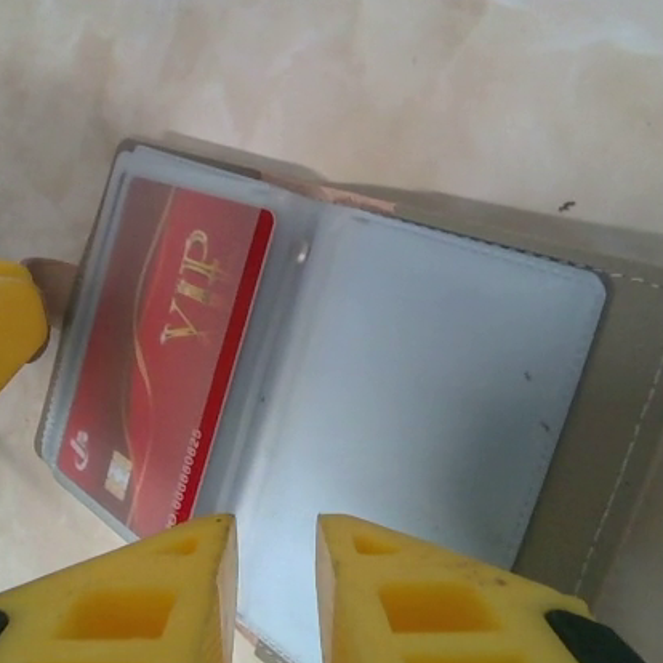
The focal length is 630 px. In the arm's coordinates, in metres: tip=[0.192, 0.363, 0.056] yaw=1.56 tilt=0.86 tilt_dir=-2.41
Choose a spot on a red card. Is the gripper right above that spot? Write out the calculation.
Red card: pixel (189, 250)
Going straight down, the gripper lands at: (389, 510)
Error right in the picture ~ -0.048 m
Error up in the picture ~ 0.056 m
Picture right, in the arm's axes = (cos(yaw), sin(yaw)) = (cos(1.56), sin(1.56)) = (0.011, 1.000)
Picture up, in the arm's axes = (-sin(yaw), cos(yaw)) = (-1.000, 0.011)
Move = error right * picture right + error up * picture up = -0.048 * (0.011, 1.000) + 0.056 * (-1.000, 0.011) = (-0.057, -0.047) m
Goal = tip + move = (0.192, 0.363) + (-0.057, -0.047) = (0.135, 0.316) m
Distance to move = sqrt((-0.057)**2 + (-0.047)**2) = 0.074 m
Lined up (within 0.02 m)? 0.074 >= 0.02, so no
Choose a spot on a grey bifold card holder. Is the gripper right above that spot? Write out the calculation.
Grey bifold card holder: pixel (457, 378)
Going straight down, the gripper lands at: (389, 510)
Error right in the picture ~ 0.015 m
Error up in the picture ~ 0.024 m
Picture right, in the arm's axes = (cos(yaw), sin(yaw)) = (cos(1.56), sin(1.56)) = (0.011, 1.000)
Picture up, in the arm's axes = (-sin(yaw), cos(yaw)) = (-1.000, 0.011)
Move = error right * picture right + error up * picture up = 0.015 * (0.011, 1.000) + 0.024 * (-1.000, 0.011) = (-0.024, 0.015) m
Goal = tip + move = (0.192, 0.363) + (-0.024, 0.015) = (0.168, 0.378) m
Distance to move = sqrt((-0.024)**2 + 0.015**2) = 0.028 m
Lined up (within 0.02 m)? 0.028 >= 0.02, so no
